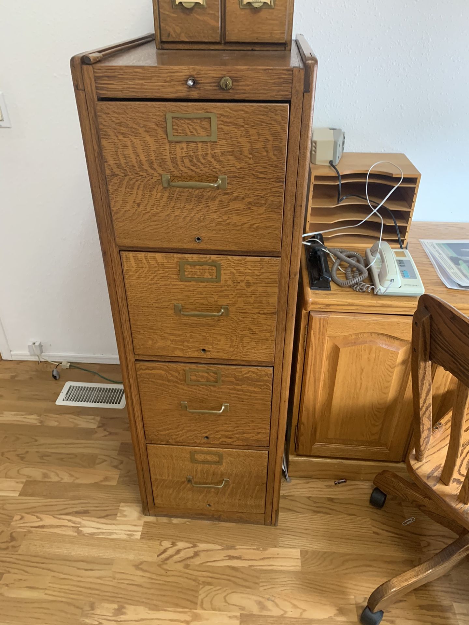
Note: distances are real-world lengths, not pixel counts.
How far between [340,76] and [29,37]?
3.16 ft

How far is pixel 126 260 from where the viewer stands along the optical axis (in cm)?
103

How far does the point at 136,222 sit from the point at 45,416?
119 cm

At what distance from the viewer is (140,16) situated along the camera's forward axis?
1.39 m

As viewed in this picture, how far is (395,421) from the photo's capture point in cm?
143

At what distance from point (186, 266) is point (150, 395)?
40 cm

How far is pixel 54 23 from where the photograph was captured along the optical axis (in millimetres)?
1412

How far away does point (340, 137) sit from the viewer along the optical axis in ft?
4.57

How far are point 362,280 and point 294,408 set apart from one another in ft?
1.55

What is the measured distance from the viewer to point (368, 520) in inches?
58.6

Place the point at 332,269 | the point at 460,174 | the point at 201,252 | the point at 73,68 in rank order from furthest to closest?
1. the point at 460,174
2. the point at 332,269
3. the point at 201,252
4. the point at 73,68

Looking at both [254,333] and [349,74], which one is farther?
[349,74]

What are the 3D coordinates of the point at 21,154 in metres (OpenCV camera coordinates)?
(-0.74, -0.55, 1.62)

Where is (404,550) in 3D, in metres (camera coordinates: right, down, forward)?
(0.51, 0.72, 1.41)

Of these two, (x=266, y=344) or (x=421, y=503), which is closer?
(x=266, y=344)

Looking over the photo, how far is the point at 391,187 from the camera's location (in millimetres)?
1474

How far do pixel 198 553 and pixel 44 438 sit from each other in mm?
752

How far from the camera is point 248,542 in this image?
4.69ft

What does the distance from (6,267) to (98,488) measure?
0.94 metres

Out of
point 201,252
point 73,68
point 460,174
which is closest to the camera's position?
point 73,68

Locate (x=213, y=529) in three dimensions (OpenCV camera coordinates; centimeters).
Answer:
(-6, 68, 146)

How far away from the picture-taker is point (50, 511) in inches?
59.6

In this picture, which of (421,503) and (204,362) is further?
(421,503)
